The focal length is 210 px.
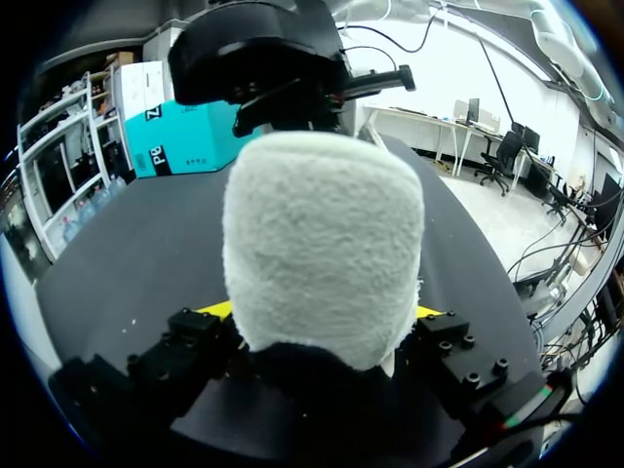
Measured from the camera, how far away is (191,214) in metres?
0.225

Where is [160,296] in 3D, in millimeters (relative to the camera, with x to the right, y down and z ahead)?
(-133, 57, 130)

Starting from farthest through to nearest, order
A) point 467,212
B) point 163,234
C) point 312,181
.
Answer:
point 467,212, point 163,234, point 312,181

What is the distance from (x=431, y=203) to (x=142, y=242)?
1.236 feet

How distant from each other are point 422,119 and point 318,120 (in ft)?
8.796

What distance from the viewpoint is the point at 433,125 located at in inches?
98.82

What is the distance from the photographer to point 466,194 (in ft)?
6.327

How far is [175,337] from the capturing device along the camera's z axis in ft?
0.186

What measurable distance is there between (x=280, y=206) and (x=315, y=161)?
13 millimetres

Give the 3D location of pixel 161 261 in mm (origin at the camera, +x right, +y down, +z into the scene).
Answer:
(-156, 33, 161)

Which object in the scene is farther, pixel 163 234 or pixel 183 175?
pixel 183 175

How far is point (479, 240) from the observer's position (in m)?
0.189

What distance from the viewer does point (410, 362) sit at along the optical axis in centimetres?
7.1

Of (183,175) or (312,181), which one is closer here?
(312,181)

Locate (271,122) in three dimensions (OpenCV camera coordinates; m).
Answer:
(-0.031, -0.074, 0.127)

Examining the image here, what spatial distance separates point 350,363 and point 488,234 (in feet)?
6.686

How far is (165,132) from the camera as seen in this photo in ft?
0.936

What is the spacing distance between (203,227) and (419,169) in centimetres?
38.0

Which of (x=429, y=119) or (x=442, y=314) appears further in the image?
(x=429, y=119)

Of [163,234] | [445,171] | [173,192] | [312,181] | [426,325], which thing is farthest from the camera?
[445,171]

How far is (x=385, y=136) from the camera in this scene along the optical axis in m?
0.568

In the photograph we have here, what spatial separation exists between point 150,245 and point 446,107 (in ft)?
11.655

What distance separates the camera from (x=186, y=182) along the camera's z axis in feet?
1.011
